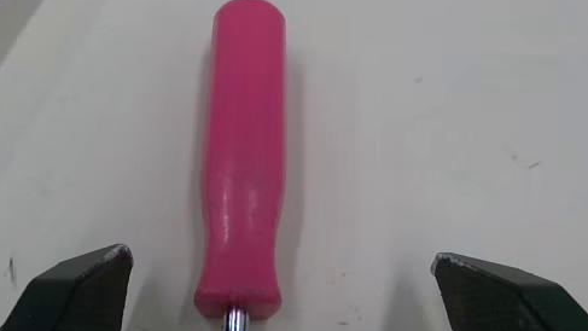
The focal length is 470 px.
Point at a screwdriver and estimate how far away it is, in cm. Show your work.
Pixel: (242, 157)
Edge pixels: (204, 256), (274, 259)
Size in pixels = sqrt((274 - 204)^2 + (259 - 256)^2) = 70 px
Physical size: about 1.6 cm
Distance from the camera = focal length * physical size / size in pixels = 470 * 1.6 / 70 = 10.7 cm
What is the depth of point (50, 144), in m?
0.131
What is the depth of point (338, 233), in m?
0.123
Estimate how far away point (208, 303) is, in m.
0.104
